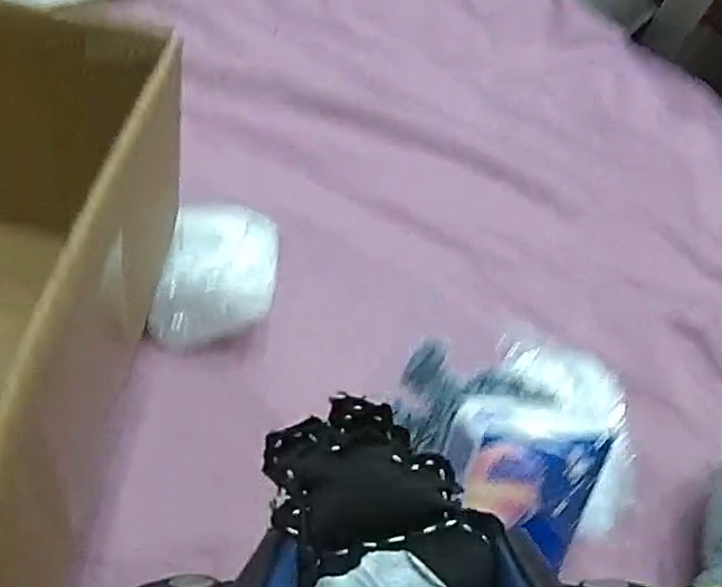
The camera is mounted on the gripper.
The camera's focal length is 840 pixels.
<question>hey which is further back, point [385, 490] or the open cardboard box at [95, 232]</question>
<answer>the open cardboard box at [95, 232]</answer>
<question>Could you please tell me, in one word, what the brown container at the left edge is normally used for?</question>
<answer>Storage</answer>
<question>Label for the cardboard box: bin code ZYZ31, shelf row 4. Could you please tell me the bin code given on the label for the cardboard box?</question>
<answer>Bin code ZYZ31</answer>
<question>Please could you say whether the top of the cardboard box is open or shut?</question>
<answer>It is open.</answer>
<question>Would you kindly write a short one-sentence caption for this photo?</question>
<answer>A black gripper with white stitching reaches over a pink cloth scattered with a few items.</answer>
